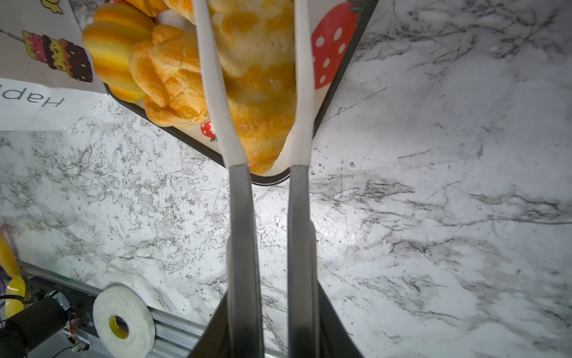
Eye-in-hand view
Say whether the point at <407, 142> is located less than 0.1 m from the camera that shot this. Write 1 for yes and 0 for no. 0
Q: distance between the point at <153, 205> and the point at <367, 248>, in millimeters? Close to 271 mm.
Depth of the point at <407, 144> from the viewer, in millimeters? Roughly 171 mm.
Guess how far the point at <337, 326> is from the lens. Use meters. Its depth is about 0.061 m.
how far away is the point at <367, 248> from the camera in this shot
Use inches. Roughly 7.8 in.
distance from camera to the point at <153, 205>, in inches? About 10.8 in.
